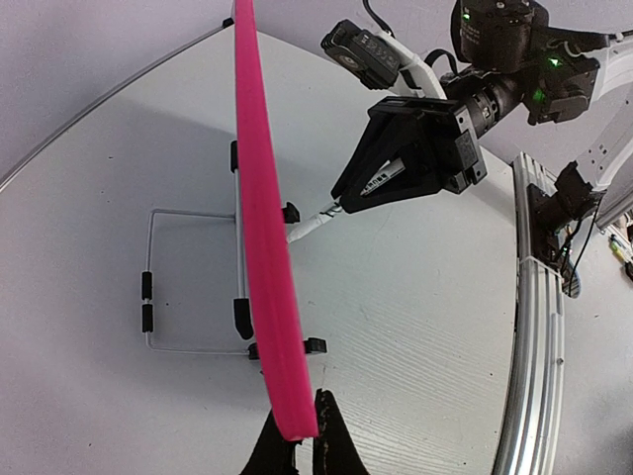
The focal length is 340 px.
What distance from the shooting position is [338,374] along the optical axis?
321 millimetres

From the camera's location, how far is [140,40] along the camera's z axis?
468 millimetres

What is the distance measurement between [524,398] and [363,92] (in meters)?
0.589

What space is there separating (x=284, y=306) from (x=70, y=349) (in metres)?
0.323

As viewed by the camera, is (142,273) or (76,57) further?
(76,57)

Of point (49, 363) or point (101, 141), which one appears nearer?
point (49, 363)

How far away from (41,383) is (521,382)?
560 mm

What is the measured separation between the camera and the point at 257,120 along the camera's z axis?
64mm

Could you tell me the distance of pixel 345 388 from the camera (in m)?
0.314

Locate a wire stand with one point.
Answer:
(148, 287)

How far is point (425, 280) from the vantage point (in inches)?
16.30

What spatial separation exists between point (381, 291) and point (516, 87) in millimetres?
265

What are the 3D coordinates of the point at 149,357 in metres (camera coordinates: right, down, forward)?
(-0.149, 0.119, 0.278)

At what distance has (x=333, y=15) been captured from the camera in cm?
59.8

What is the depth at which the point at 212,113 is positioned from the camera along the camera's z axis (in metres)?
0.473

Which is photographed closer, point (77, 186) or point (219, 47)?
point (77, 186)

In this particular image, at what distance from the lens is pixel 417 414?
315 millimetres

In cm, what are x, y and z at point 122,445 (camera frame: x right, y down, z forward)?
(-16.6, 19.1, 22.7)
